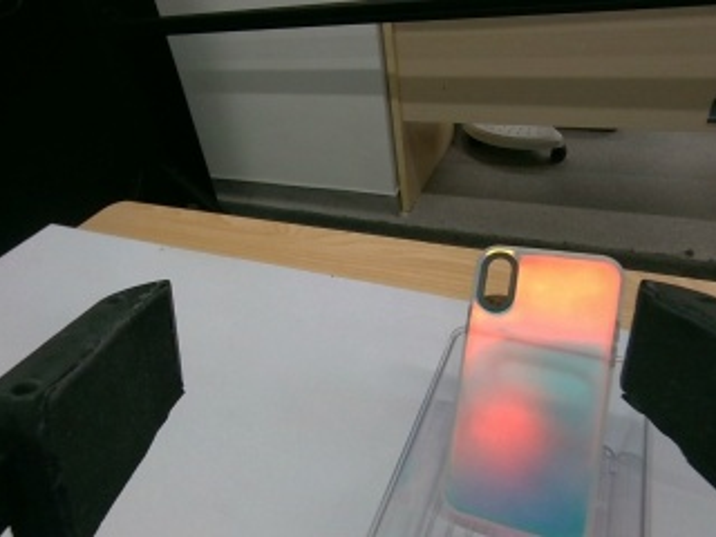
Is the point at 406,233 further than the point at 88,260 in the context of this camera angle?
Yes

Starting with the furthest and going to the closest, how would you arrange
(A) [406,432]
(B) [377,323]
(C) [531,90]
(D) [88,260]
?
(C) [531,90], (D) [88,260], (B) [377,323], (A) [406,432]

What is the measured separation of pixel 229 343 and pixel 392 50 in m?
1.16

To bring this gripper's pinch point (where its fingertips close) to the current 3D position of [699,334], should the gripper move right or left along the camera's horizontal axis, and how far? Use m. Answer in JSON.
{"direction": "right", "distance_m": 0.045}

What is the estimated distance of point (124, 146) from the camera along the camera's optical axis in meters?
1.43

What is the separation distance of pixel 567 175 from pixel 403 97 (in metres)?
0.69

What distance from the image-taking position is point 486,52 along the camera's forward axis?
124.0 centimetres

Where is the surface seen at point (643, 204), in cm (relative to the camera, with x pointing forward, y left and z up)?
(151.1, -89.0, 19.9)

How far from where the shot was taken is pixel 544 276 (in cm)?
25.1

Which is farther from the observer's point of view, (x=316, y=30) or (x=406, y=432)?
(x=316, y=30)

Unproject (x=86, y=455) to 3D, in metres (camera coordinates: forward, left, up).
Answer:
(0.065, 0.037, -0.025)

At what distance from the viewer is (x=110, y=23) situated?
130.9 centimetres

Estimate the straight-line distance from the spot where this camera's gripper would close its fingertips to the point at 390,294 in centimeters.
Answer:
30.6

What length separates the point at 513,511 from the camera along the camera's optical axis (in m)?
0.24

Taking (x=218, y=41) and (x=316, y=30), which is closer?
(x=316, y=30)

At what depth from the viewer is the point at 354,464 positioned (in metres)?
0.30

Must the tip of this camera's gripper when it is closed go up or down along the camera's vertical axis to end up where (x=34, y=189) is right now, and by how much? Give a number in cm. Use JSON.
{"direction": "up", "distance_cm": 20.5}

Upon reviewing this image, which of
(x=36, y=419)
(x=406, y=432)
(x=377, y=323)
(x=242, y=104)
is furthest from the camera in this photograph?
(x=242, y=104)

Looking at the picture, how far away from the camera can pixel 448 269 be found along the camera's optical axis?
0.46 meters

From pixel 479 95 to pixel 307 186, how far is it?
2.318 feet

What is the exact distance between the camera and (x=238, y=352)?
38.7 cm

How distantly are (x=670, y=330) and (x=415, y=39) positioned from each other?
1.37m

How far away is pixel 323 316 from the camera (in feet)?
1.34

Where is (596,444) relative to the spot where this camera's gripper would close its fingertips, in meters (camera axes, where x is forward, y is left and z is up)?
(0.121, -0.106, -0.079)

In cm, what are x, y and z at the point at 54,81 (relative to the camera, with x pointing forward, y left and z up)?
(120.7, 76.1, 46.9)

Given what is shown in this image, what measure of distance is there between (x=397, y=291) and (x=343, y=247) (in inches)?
4.64

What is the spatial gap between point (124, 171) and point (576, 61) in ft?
4.20
